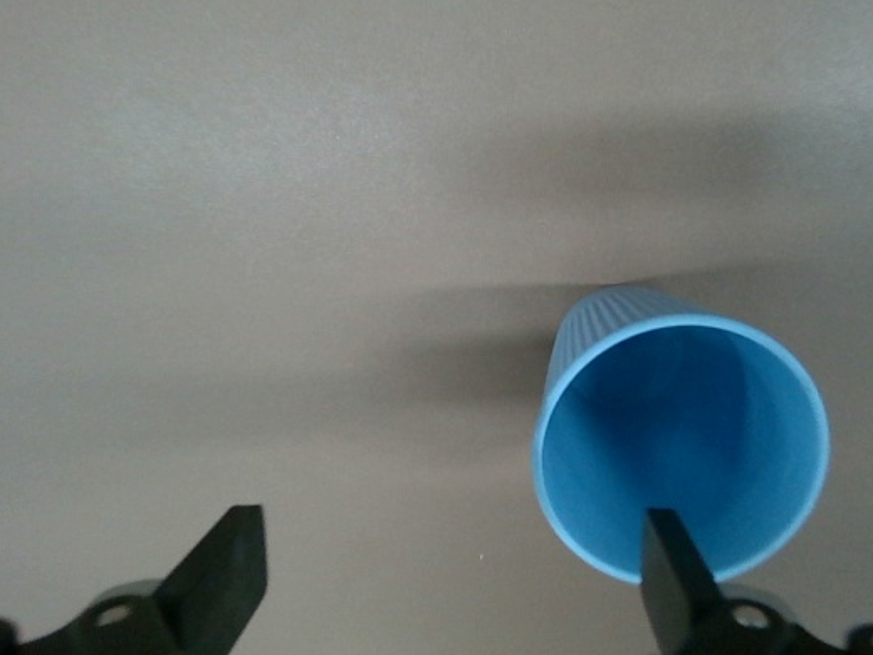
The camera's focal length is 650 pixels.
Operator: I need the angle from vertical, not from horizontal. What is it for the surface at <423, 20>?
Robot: 90 deg
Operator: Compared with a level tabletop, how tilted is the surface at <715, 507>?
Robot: 89 deg
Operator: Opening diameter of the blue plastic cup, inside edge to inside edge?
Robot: 0.07 m
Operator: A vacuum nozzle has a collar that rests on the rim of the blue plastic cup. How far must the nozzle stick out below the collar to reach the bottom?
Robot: 0.11 m
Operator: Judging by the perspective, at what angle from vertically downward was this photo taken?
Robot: 16 deg
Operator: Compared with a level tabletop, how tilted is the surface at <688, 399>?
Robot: 79 deg
